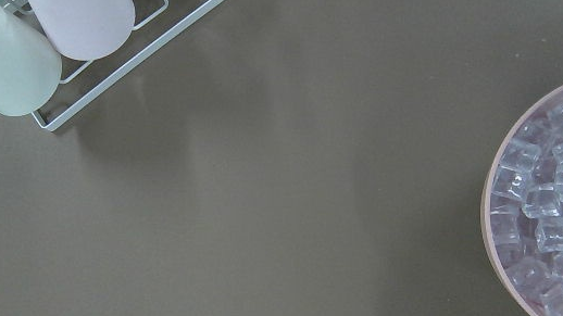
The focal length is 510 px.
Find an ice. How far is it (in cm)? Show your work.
Pixel: (555, 234)
Endpoints: (555, 218), (557, 251)
Size in pixels = √((557 − 555)² + (251 − 218)²) = 33 px
True size ≈ 2.6 cm
Distance from the camera = focal length × true size / size in pixels = 510 × 2.6 / 33 = 40.2 cm
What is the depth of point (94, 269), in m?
0.493
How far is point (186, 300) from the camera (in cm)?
47.7
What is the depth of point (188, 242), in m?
0.480
